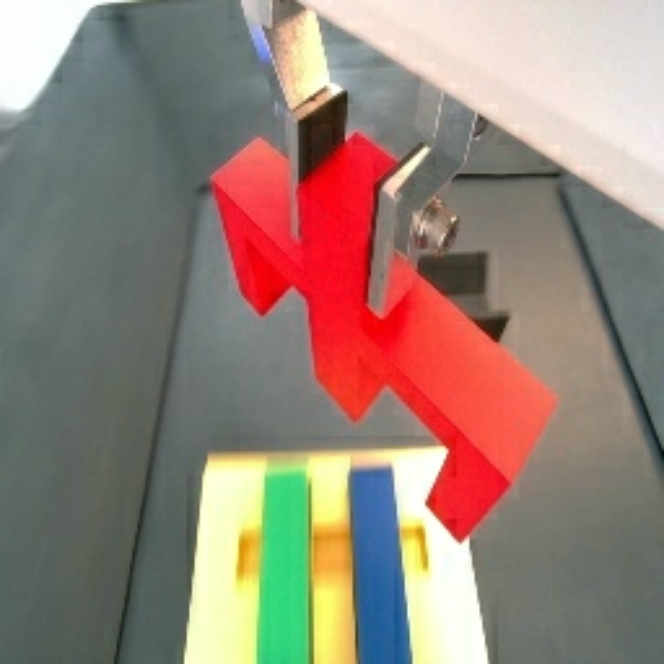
Which is nearer in depth, the spot at pixel column 501, row 618 or the spot at pixel column 416, row 291? Reply in plain English. Answer: Looking at the spot at pixel column 501, row 618 and the spot at pixel column 416, row 291, what sits nearer the lens is the spot at pixel column 416, row 291.
Which is nearer in depth, the spot at pixel column 50, row 291 or the spot at pixel column 213, row 605? Reply in plain English. Answer: Looking at the spot at pixel column 50, row 291 and the spot at pixel column 213, row 605, what sits nearer the lens is the spot at pixel column 213, row 605.
Which is nearer in depth, the spot at pixel column 229, row 403 or the spot at pixel column 268, row 641? Reply in plain English. Answer: Looking at the spot at pixel column 229, row 403 and the spot at pixel column 268, row 641, what sits nearer the lens is the spot at pixel column 268, row 641.
Could you tell me how far apart the spot at pixel column 50, row 291 and the spot at pixel column 213, row 605 really are? Reply in plain English. Answer: The spot at pixel column 50, row 291 and the spot at pixel column 213, row 605 are 280 mm apart.
